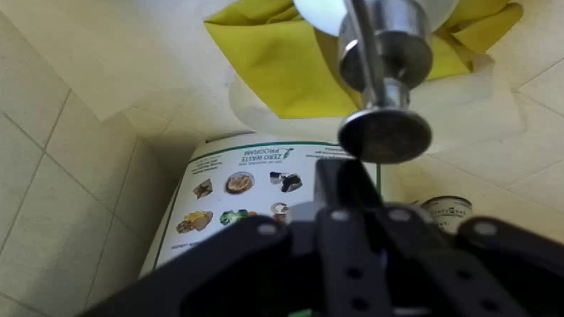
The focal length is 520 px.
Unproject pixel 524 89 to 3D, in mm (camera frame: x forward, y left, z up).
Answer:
(428, -192, 55)

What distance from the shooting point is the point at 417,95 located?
0.405 meters

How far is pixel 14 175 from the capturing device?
368mm

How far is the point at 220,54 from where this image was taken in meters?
0.418

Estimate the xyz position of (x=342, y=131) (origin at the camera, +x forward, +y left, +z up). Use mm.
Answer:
(162, -18, 8)

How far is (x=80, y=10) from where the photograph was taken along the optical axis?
1.228ft

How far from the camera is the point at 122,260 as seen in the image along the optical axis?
1.623 feet

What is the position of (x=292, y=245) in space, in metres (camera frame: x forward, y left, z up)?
(0.124, -0.002, -0.021)

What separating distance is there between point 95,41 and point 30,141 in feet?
0.306

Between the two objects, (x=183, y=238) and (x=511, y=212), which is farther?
(x=511, y=212)

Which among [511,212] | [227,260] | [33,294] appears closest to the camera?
[227,260]

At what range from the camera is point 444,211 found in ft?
1.941

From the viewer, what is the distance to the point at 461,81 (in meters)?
0.386

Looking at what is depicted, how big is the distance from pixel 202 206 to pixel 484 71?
0.253 meters

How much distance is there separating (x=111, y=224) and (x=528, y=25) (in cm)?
38.3

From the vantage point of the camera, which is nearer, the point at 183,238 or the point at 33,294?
the point at 33,294

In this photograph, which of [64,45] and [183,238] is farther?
[183,238]

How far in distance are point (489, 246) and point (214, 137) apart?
1.388 ft

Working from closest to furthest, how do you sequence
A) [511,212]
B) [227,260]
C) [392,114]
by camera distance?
[227,260] → [392,114] → [511,212]

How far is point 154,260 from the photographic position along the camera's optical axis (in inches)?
17.84

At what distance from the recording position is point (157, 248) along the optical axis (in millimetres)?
463

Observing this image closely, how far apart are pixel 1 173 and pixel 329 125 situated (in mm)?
260

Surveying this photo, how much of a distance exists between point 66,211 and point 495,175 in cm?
40.8
